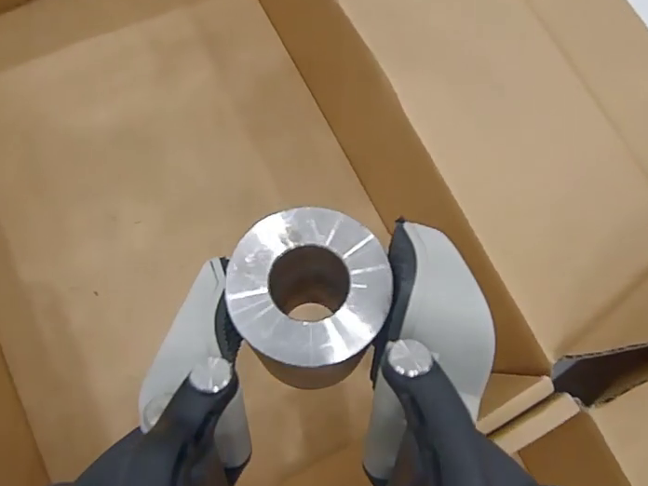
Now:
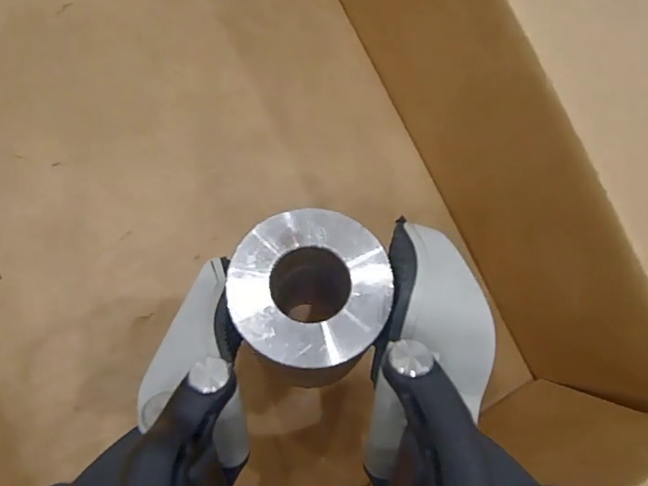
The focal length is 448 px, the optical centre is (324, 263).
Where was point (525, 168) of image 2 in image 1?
[435, 221]
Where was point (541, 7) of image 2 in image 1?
[436, 128]
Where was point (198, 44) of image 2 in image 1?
[233, 146]
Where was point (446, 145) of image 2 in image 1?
[393, 209]
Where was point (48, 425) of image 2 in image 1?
[122, 396]
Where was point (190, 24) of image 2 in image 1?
[228, 134]
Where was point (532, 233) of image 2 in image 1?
hidden
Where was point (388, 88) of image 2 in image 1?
[358, 174]
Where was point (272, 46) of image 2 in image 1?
[281, 147]
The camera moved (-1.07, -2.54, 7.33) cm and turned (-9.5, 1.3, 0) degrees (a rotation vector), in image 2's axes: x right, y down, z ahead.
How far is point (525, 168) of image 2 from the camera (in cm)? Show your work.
In image 1: (435, 221)
Lens distortion: small
Corrected for the turn = (435, 221) rotated by (9.5, -1.3, 0) degrees = (427, 145)
Disparity in x = 427 - 525 = -98 px
Pixels from centre = 427 - 324 = 103 px
Depth = (focal length · move right - pixels from centre · move ahead) / disparity = (448 · (-1.07) - 103 · 7.33) / (-98) = (-479.36 - 754.99) / (-98) = -1234.35 / (-98) = 12.6 cm
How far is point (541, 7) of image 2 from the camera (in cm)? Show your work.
In image 1: (436, 128)
Lens distortion: too large to triangulate
Estimated depth ≈ 10.9 cm
